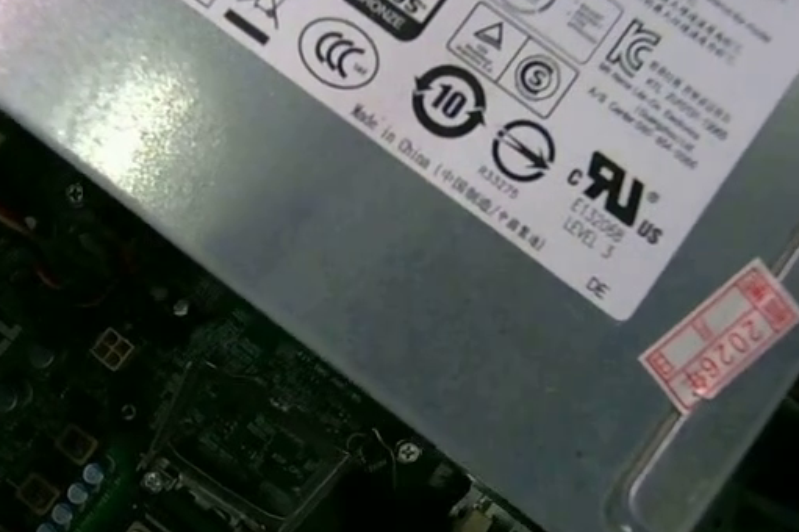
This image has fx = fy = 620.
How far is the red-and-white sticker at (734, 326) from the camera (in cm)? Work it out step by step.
Actual size ≈ 1.5 cm
Edge pixels: (663, 388), (782, 287)
Size in pixels = sqrt((782 - 663)^2 + (388 - 287)^2) = 156 px
Distance from the camera = focal length * actual size / size in pixels = 620 * 1.5 / 156 = 6.0 cm
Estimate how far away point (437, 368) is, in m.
0.06
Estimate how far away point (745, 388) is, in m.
0.06
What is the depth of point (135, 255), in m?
0.20
